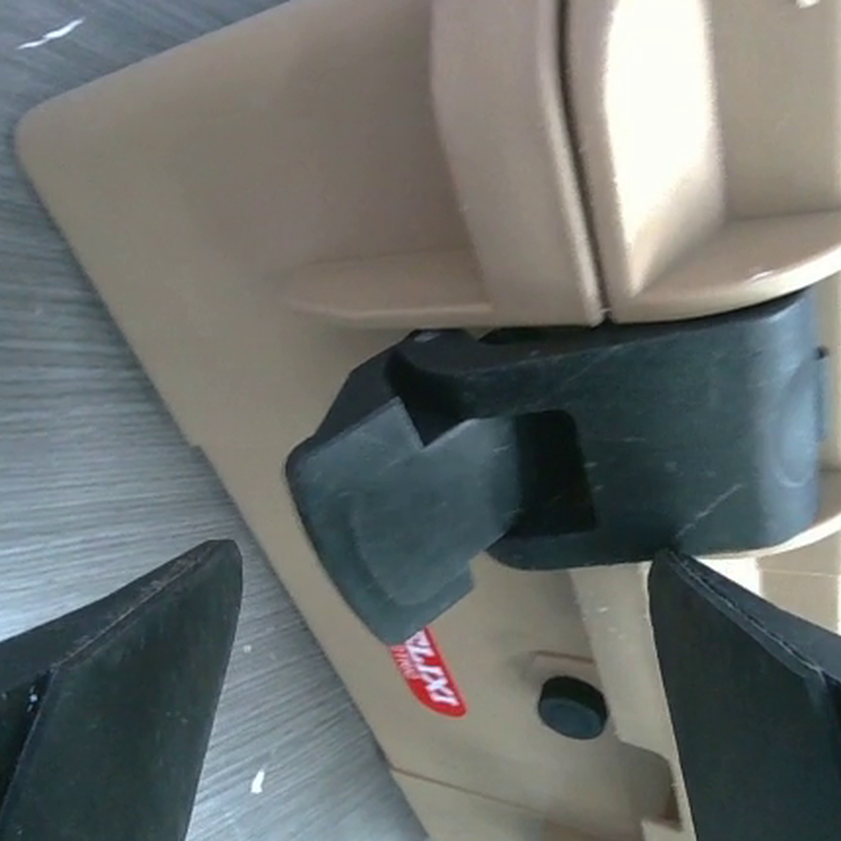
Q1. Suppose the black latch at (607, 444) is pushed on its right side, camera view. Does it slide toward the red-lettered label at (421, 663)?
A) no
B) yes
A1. B) yes

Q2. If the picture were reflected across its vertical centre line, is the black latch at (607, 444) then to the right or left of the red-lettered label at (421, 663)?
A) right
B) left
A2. B) left

